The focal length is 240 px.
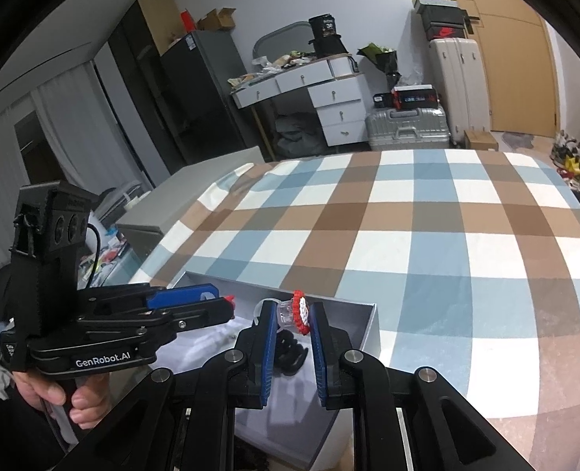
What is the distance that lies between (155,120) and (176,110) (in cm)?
39.4

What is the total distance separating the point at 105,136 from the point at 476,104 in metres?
3.84

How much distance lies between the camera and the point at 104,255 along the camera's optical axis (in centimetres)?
84.9

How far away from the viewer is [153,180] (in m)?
2.84

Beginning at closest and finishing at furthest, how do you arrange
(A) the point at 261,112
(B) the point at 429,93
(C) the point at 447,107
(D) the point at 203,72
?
(B) the point at 429,93
(C) the point at 447,107
(D) the point at 203,72
(A) the point at 261,112

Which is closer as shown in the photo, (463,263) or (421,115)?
(463,263)

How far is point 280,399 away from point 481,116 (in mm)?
1648

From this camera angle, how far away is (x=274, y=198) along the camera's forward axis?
43.5 cm

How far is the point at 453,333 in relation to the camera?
14.4cm

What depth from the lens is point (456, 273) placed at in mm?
185

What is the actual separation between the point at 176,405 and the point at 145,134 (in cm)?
310.2

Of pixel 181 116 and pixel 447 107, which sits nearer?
pixel 447 107

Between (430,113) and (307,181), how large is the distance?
1.04 meters

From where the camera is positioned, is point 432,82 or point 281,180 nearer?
point 281,180

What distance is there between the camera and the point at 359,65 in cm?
145.9

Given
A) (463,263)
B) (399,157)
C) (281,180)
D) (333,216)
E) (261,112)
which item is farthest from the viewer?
(261,112)

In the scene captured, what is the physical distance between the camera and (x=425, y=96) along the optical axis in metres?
0.97

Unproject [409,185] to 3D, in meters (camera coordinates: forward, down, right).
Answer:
(0.321, -0.075, 0.175)

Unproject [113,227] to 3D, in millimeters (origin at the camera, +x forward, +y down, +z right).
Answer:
(1004, -52, -903)

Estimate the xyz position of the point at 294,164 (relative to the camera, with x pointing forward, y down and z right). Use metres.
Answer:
(0.542, -0.162, 0.009)

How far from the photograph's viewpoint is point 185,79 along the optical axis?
5.365ft

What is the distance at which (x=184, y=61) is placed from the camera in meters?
1.50

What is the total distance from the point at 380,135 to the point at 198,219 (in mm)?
1155
